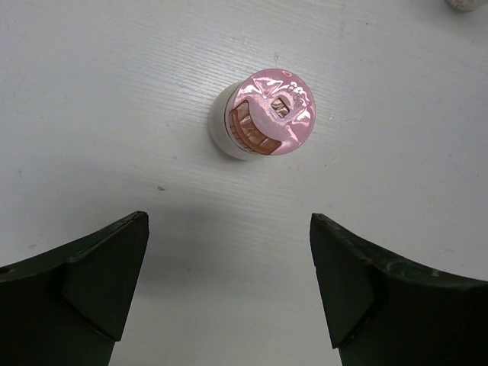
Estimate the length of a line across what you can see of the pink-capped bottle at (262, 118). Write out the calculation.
True size ≈ 4.4 cm
Endpoints: (244, 80), (279, 154)
Size in the image = √((279 - 244)² + (154 - 80)²) = 82 px
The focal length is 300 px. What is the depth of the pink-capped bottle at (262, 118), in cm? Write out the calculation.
Distance = focal length × true size / size in the image = 300 × 4.4 / 82 = 16.1 cm
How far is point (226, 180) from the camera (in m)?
0.271
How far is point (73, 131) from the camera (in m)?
0.248
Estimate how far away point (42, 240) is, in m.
0.257
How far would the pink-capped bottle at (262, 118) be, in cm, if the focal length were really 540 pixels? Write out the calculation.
Distance = focal length × true size / size in the image = 540 × 4.4 / 82 = 29.0 cm
